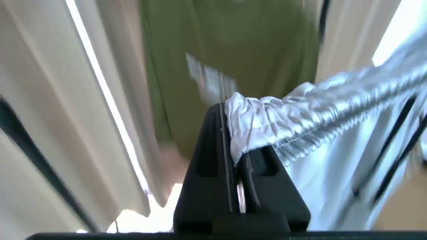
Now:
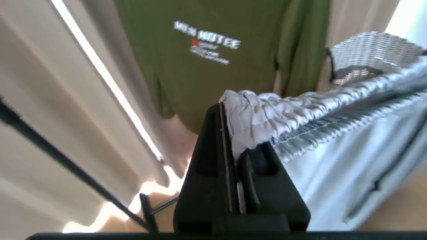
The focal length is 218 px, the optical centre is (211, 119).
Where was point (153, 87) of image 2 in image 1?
[152, 118]
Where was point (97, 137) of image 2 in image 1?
[87, 160]
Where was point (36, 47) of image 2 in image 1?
[52, 71]
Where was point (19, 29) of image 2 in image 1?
[42, 54]
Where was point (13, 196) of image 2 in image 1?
out of view
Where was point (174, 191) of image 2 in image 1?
[153, 221]
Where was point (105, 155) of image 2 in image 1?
[90, 180]
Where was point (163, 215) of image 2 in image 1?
out of view
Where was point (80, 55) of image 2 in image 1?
[92, 83]
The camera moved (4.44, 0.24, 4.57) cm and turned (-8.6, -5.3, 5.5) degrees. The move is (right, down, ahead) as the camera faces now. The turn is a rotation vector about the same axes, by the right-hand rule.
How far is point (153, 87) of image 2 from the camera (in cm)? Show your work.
In image 1: (152, 118)
Lens distortion: small
Corrected for the turn = (152, 118) rotated by (8.6, 5.3, -5.5) degrees = (171, 90)
Shift in x = 171 - 153 = 18 px
Pixels from centre = 171 - 211 = -40 px
Depth = (focal length * move right - pixels from centre * move ahead) / shift = (218 * 4.44 - (-40) * 4.57) / 18 = (967.92 - (-182.8)) / 18 = 1150.72 / 18 = 63.9 cm
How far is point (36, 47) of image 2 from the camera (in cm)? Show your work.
In image 1: (52, 71)
Lens distortion: small
Corrected for the turn = (52, 71) rotated by (8.6, 5.3, -5.5) degrees = (70, 54)
Shift in x = 70 - 36 = 34 px
Pixels from centre = 70 - 211 = -141 px
Depth = (focal length * move right - pixels from centre * move ahead) / shift = (218 * 4.44 - (-141) * 4.57) / 34 = (967.92 - (-644.37)) / 34 = 1612.29 / 34 = 47.4 cm
